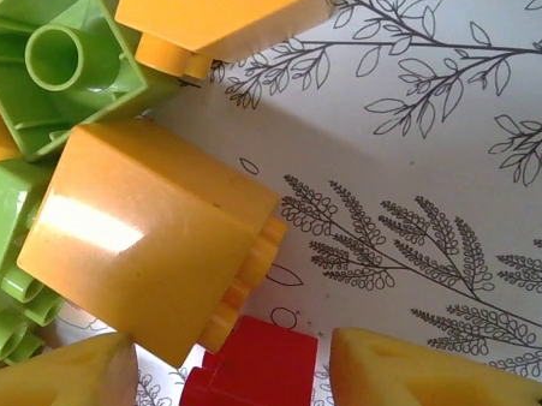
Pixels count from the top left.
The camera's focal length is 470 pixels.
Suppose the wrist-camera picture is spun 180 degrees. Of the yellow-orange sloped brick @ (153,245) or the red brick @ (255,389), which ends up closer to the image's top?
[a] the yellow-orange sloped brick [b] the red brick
b
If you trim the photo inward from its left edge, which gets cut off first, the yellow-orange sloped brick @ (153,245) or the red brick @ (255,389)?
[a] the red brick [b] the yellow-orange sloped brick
b
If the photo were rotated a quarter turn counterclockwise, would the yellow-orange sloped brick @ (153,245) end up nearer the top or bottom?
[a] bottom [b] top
a
